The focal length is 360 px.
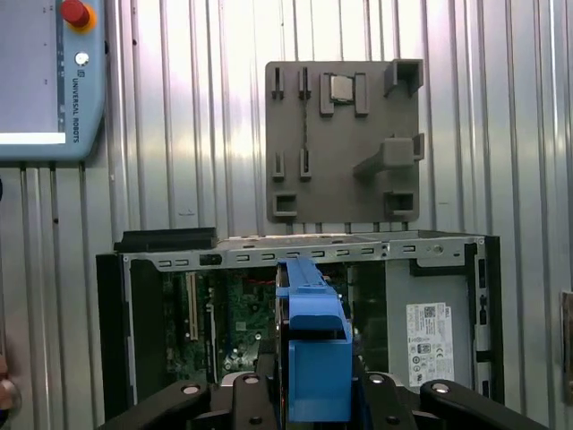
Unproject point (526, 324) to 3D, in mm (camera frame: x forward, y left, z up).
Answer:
(494, -341, -149)

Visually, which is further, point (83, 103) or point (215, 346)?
point (83, 103)

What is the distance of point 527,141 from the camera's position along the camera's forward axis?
49.3cm

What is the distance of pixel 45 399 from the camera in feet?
1.59

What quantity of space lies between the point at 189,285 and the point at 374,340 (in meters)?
0.23

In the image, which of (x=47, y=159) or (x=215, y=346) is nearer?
(x=215, y=346)

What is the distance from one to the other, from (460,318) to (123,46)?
0.53m

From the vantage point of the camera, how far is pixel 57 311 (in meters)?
0.48

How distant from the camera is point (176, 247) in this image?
32.6cm

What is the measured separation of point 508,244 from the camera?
493 millimetres

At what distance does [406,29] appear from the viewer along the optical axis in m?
0.49

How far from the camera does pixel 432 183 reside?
491 millimetres

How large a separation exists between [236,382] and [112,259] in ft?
0.79

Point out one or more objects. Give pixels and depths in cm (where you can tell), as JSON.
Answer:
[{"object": "small square chip", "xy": [340, 87], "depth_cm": 47.0}, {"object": "ribbed table", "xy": [179, 133], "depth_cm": 48.4}, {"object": "open computer case", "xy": [295, 254]}, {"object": "white sticker", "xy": [429, 342], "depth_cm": 33.1}, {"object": "pendant", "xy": [46, 81], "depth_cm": 44.9}, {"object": "disk", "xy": [314, 331], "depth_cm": 12.2}]

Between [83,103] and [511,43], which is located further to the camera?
[511,43]

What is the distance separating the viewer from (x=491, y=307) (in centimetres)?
32.1

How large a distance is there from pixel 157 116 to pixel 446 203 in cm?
41.6

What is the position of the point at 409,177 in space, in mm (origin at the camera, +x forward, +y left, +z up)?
(484, -171, 56)
